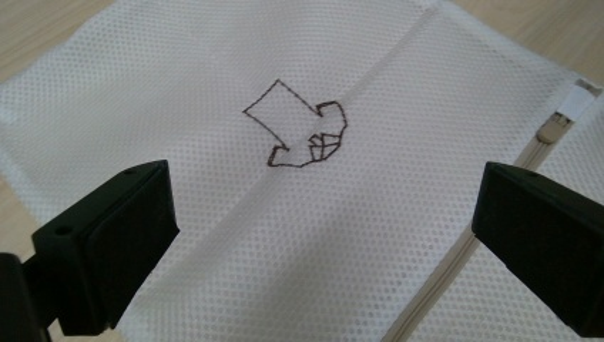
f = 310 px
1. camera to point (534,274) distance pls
~0.076 metres
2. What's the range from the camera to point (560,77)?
~0.215 metres
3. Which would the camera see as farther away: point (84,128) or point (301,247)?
point (84,128)
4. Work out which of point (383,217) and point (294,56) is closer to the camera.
point (383,217)
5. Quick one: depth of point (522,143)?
~0.199 metres
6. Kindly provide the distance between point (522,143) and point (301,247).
~0.157 metres
